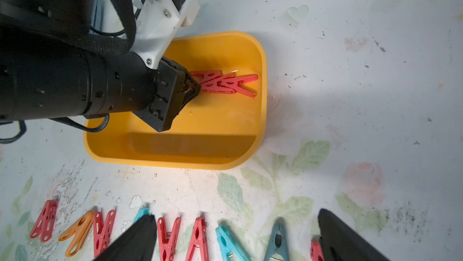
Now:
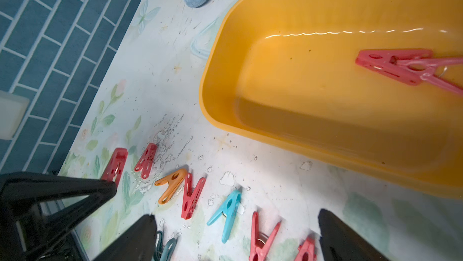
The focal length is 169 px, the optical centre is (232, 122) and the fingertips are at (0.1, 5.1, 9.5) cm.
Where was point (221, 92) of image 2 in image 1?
[111, 133]
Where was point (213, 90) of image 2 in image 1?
[101, 134]
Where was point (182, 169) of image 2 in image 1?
[89, 212]
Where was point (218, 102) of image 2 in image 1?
[110, 142]
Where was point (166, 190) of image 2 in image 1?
[73, 239]
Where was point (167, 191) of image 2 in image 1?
[75, 239]
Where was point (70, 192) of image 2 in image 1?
out of view
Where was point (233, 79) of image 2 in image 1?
[123, 119]
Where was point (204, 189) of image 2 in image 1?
[115, 221]
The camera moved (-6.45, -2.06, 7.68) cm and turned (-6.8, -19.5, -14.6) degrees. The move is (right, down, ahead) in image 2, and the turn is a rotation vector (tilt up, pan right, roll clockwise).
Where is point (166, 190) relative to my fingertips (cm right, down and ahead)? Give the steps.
Same point in image 1: (73, 239)
Lens distortion: small, but non-square pixels can throw off triangulation
Estimated depth ≈ 25.0 cm
Right of the camera ≈ -9.7 cm
Down from the camera ≈ 9.3 cm
From the fingertips = (right, down, depth) - fingertips = (-9.7, 9.3, 25.0) - (0.1, 5.1, 9.5) = (-9.8, 4.2, 15.5) cm
Between the fingers? no
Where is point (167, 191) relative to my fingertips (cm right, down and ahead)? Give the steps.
Same point in image 1: (75, 239)
Lens distortion: small, but non-square pixels can throw off triangulation
Estimated depth ≈ 24.9 cm
Right of the camera ≈ -9.5 cm
Down from the camera ≈ 9.4 cm
From the fingertips = (right, down, depth) - fingertips = (-9.5, 9.4, 24.9) - (0.1, 5.1, 9.5) = (-9.6, 4.3, 15.4) cm
Between the fingers? no
